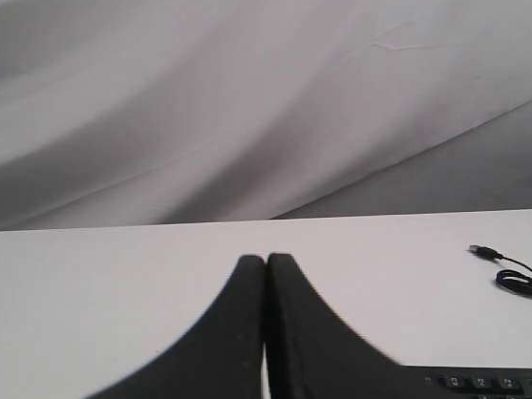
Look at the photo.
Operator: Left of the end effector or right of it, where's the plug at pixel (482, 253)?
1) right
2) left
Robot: 1
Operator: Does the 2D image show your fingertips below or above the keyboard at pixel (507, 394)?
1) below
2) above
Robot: 2
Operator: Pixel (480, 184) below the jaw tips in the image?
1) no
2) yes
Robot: 1
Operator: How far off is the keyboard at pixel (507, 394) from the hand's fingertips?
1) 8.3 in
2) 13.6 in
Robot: 1
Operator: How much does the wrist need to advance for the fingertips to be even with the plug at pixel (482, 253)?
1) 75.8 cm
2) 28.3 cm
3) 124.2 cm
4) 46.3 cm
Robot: 2
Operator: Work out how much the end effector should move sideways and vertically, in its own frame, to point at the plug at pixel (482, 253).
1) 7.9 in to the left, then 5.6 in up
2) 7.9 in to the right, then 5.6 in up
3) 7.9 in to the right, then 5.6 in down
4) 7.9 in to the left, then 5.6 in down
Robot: 3
